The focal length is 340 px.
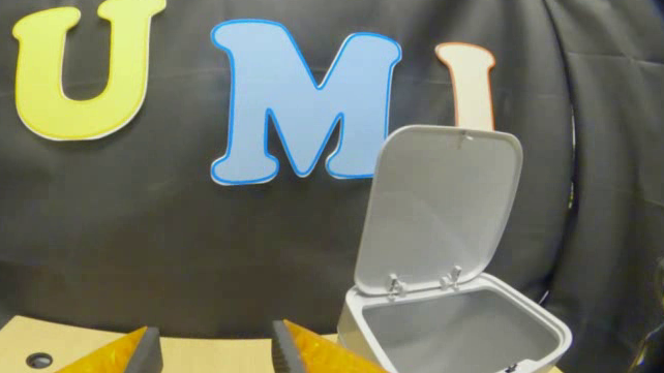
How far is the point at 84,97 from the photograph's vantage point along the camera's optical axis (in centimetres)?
43.1

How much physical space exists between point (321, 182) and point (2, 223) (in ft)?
2.092

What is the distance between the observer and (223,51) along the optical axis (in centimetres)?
48.9

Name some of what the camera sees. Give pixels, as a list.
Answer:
- bin (453,341)

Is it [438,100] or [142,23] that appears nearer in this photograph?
[142,23]

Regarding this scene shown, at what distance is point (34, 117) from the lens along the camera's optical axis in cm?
39.8

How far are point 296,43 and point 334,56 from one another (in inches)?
2.79

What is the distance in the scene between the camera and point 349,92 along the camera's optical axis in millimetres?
557

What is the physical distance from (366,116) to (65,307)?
750 mm

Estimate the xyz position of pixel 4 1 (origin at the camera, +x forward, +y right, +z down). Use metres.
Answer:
(0.325, -0.625, -0.465)

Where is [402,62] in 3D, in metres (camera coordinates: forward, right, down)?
(0.581, 0.149, -0.255)

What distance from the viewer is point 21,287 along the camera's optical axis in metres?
0.449

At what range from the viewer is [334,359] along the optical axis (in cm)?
11.2

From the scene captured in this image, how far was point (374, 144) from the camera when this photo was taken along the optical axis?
22.76 inches

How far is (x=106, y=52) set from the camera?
43.1 cm

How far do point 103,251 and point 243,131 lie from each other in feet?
1.186
